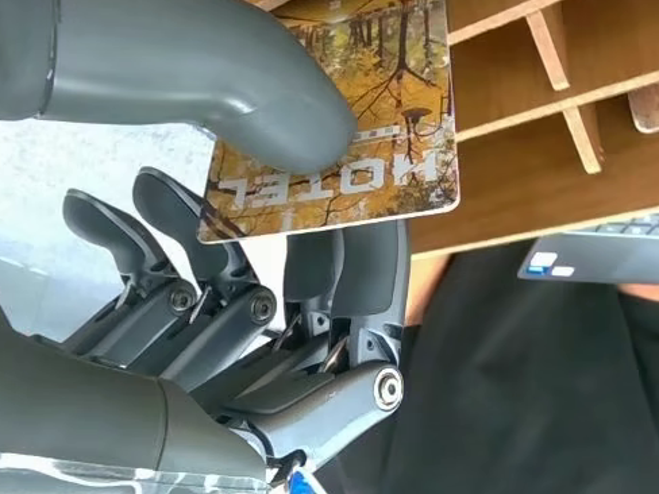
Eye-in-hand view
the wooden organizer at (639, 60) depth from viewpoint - 12.3cm.
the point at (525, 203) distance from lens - 15.6cm.
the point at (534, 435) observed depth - 62.3cm.
